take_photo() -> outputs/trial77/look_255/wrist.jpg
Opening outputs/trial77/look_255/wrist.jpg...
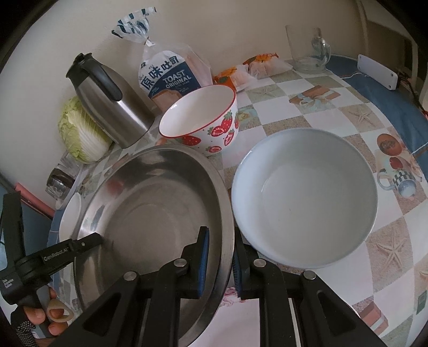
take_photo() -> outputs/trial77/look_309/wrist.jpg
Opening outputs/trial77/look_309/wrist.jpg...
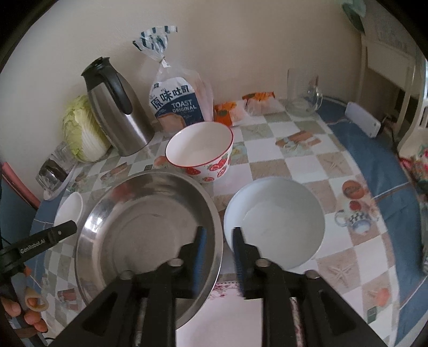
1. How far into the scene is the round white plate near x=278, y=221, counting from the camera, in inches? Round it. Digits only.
8
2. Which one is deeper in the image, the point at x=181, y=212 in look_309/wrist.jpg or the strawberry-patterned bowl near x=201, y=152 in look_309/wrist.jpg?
strawberry-patterned bowl near x=201, y=152 in look_309/wrist.jpg
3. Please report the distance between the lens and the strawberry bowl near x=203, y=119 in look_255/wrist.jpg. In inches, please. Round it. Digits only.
10
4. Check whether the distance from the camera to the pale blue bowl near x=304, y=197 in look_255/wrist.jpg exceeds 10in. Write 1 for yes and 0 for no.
0
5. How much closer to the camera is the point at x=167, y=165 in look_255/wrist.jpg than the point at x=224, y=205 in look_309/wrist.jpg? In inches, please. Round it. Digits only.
2
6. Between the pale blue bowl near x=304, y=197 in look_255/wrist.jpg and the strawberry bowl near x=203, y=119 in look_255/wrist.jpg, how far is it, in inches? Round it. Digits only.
8
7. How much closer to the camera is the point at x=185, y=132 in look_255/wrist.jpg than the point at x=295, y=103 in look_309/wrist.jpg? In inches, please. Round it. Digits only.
4
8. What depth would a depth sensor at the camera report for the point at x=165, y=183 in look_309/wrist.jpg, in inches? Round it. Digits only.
9
